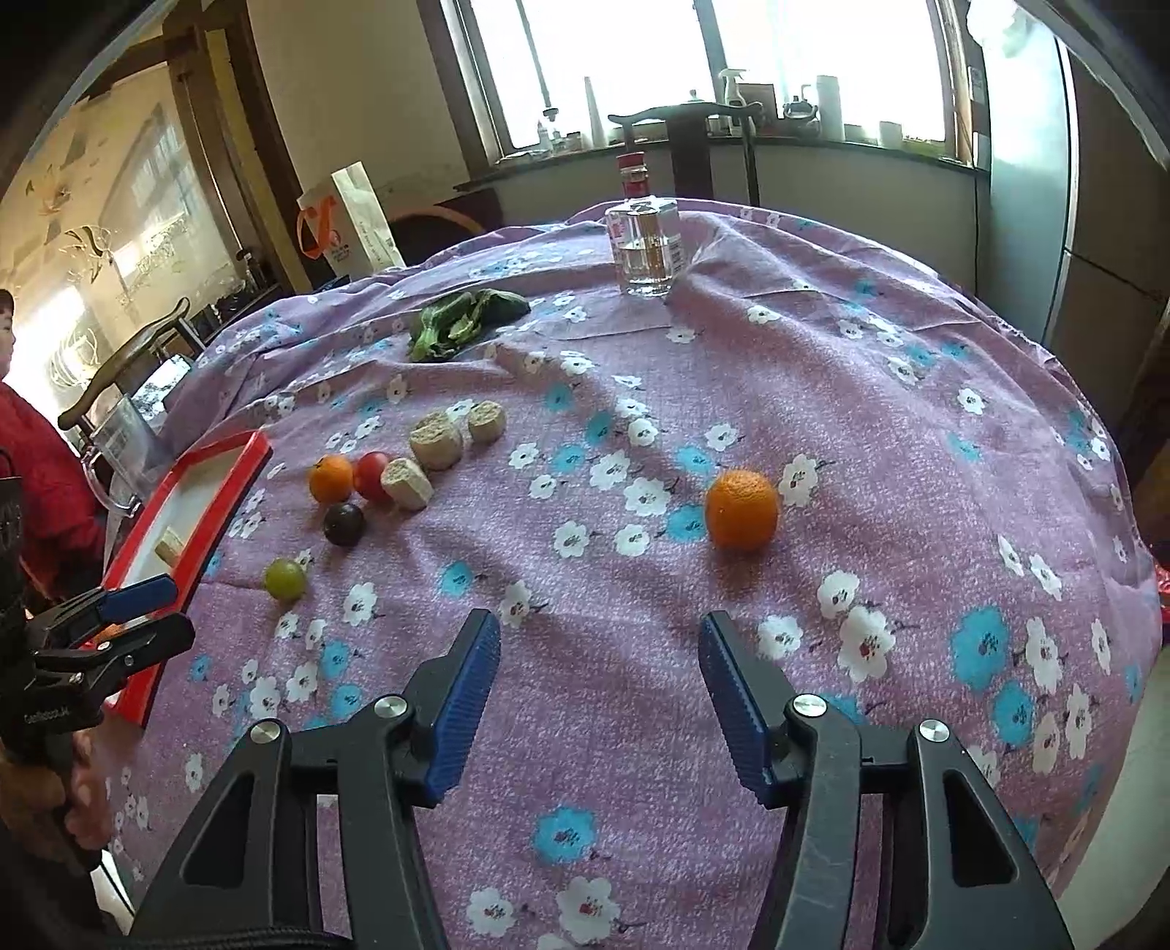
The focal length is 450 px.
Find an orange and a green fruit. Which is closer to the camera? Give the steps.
Orange: pixel (741, 509), depth ≈ 17.8 cm
Green fruit: pixel (286, 579), depth ≈ 21.9 cm
Compare the depths: 17.8 < 21.9
Closer to the camera: orange
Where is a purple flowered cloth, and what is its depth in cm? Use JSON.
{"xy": [956, 565], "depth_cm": 11.6}
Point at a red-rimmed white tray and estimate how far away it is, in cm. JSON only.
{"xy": [209, 466], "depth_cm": 37.9}
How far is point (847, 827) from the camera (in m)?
0.04
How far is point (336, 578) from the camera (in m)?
0.24
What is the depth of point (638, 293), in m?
0.40
